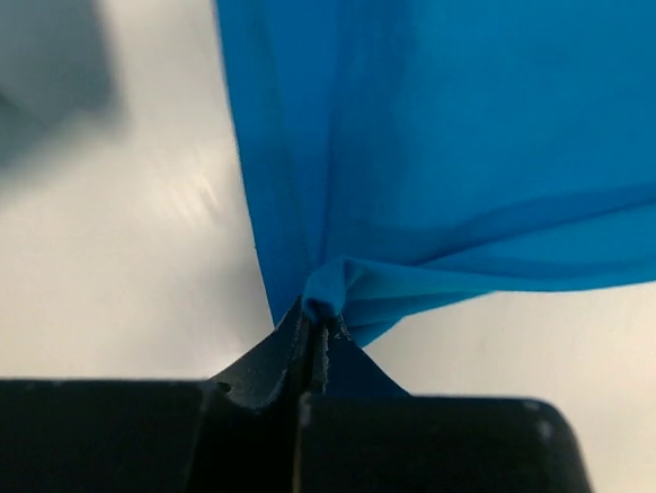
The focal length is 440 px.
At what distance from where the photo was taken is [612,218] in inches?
8.70

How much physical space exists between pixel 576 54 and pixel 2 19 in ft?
0.810

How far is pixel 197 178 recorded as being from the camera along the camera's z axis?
0.694 feet

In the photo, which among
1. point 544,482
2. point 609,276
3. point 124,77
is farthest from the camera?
point 609,276

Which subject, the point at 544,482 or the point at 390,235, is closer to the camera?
the point at 544,482

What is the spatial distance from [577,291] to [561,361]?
0.044m

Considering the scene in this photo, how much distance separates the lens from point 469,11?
0.655 feet

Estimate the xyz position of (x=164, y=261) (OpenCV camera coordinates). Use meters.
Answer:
(-0.079, 0.007, 0.214)

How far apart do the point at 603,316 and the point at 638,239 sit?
5.3 centimetres

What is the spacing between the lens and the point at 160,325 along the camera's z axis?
0.716ft

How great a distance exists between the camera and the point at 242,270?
0.722 feet

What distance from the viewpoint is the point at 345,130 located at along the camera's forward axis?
20.7 centimetres

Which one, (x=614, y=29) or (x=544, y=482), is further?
(x=614, y=29)

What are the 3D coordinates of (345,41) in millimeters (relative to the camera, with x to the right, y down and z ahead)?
(8, -93, 201)

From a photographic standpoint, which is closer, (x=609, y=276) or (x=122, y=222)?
(x=122, y=222)

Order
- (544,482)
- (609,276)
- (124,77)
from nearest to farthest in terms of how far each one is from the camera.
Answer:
(544,482), (124,77), (609,276)

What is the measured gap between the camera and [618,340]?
25.6cm

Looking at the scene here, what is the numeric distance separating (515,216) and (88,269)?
0.683 ft

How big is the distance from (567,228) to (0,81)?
0.261 metres

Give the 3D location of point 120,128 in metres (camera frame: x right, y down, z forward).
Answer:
(-0.095, -0.054, 0.204)

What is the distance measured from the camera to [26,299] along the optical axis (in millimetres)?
208

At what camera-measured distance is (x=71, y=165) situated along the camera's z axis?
203 mm

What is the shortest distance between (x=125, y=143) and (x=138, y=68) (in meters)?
0.034
